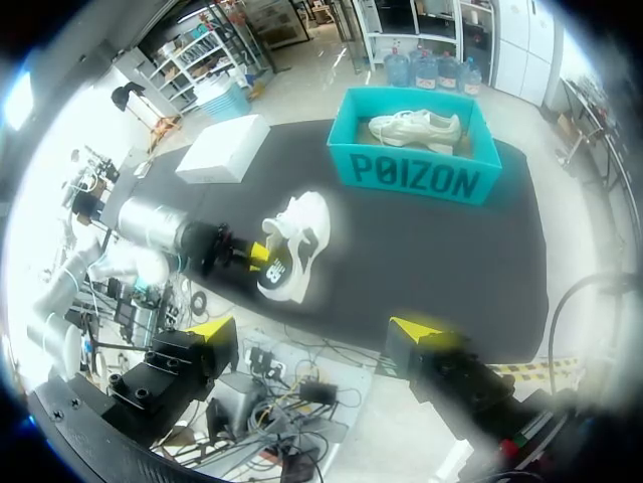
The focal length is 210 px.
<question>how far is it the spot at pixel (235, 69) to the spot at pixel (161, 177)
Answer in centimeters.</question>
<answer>269.8 centimeters</answer>
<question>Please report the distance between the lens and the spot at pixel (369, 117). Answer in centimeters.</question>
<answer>60.9 centimeters</answer>
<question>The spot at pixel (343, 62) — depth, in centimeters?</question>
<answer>235.1 centimeters</answer>
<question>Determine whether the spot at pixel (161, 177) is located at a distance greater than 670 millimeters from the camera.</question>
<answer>Yes</answer>
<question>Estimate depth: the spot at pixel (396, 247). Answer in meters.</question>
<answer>0.472 meters</answer>
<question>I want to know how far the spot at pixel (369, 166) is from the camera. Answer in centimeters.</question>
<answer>46.8 centimeters</answer>
